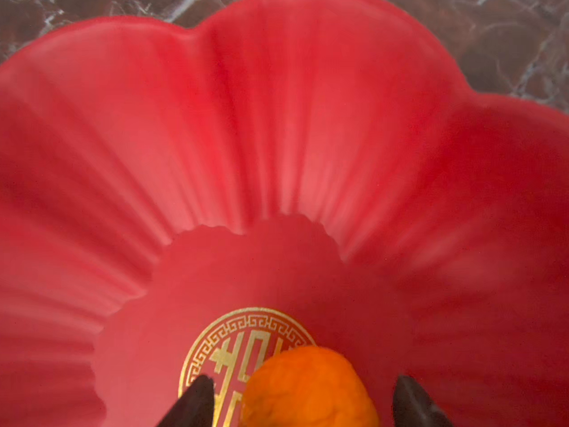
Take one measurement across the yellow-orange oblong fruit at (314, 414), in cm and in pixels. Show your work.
Physical span ≈ 3.8 cm
Edge pixels: (240, 414), (377, 414)
Span in pixels = 377 - 240 = 137 px
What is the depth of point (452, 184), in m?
0.101
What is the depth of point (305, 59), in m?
0.101
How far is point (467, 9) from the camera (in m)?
0.151
